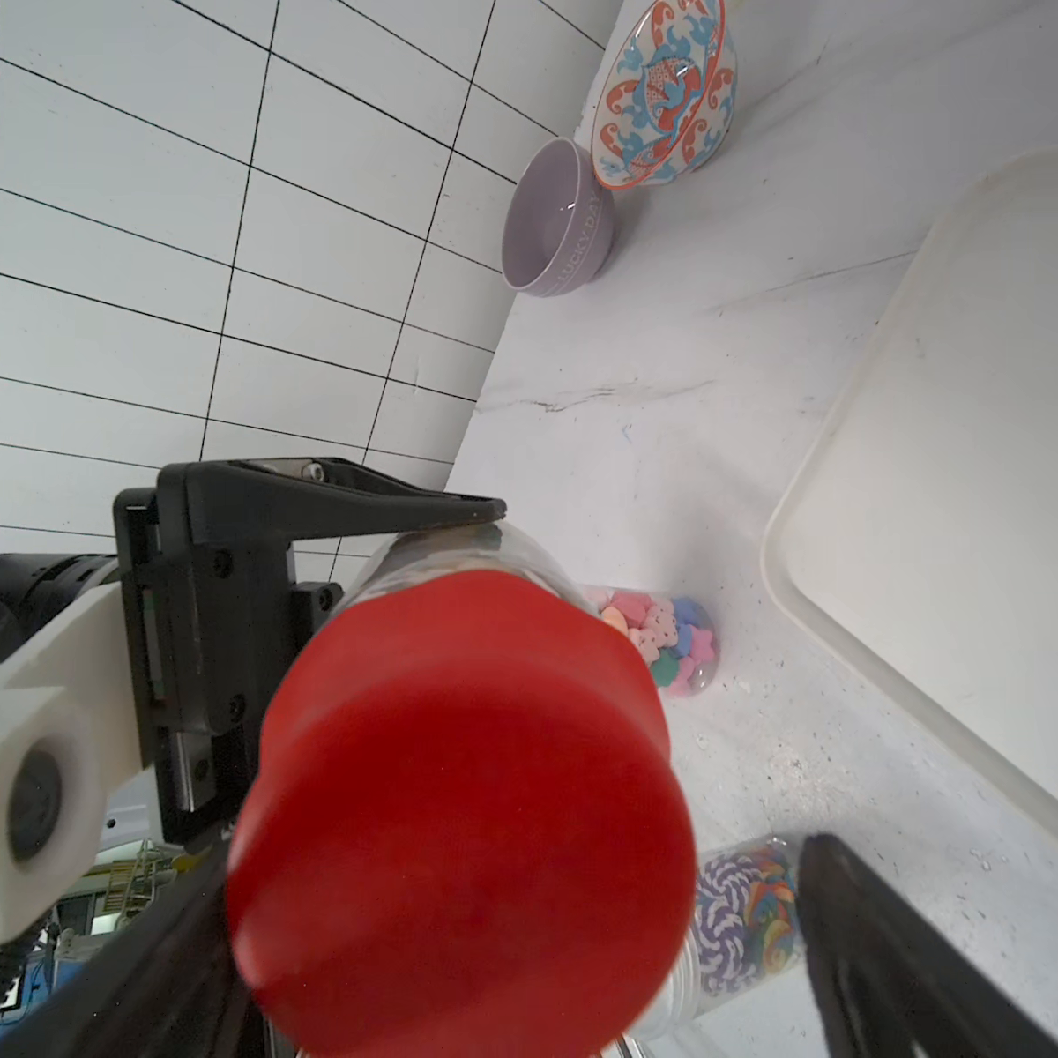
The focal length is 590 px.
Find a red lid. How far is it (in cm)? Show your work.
Location: (463, 883)
Edge pixels: (242, 814), (687, 814)
Size in the image = 687 - 242 = 445 px
Actual size: about 5.6 cm
Distance = focal length * actual size / size in the image = 590 * 5.6 / 445 = 7.4 cm
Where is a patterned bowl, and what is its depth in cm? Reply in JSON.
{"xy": [663, 108], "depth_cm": 44.8}
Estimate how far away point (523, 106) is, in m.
0.585
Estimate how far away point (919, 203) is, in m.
0.299
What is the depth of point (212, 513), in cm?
15.9
